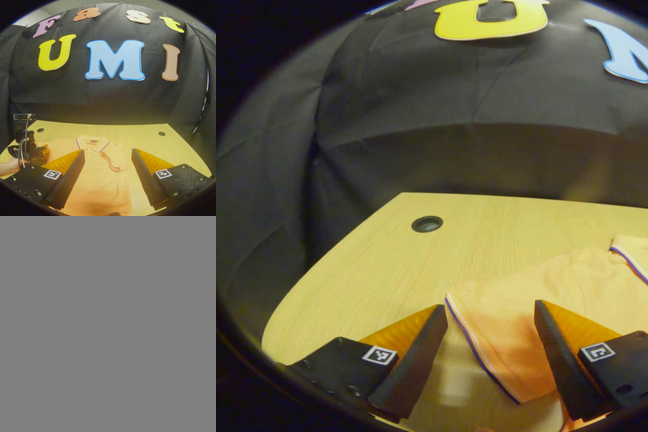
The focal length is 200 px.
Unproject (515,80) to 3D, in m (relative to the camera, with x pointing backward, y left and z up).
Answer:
(-0.284, -0.144, 0.332)

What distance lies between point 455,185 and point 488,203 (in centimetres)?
10.8

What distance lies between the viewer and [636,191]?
0.253 metres

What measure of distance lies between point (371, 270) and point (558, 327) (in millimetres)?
224

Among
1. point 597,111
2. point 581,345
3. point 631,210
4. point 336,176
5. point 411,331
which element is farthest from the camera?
point 336,176

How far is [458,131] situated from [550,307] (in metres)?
0.405

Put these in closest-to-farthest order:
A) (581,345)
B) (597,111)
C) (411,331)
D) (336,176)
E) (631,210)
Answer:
(581,345) → (411,331) → (597,111) → (631,210) → (336,176)

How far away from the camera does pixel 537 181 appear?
36.4 centimetres

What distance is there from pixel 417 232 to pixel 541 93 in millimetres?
397

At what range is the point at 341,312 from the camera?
17.7 cm

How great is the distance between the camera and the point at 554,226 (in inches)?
10.63

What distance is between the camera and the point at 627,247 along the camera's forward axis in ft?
0.543

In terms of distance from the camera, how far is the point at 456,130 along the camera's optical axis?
1.272 ft

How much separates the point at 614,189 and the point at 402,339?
492 millimetres

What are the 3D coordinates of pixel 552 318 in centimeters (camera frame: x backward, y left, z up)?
(-9.3, -7.4, -8.0)

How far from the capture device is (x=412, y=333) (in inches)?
3.98

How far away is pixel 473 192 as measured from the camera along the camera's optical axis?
1.456 ft

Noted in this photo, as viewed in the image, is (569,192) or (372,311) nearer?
(372,311)

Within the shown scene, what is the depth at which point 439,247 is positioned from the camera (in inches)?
10.60

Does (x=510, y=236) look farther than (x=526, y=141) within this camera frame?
No

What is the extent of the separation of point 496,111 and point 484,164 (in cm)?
13.8

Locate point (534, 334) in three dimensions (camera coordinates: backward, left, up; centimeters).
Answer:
(-12.2, -8.1, -12.1)

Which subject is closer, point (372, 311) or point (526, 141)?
point (372, 311)
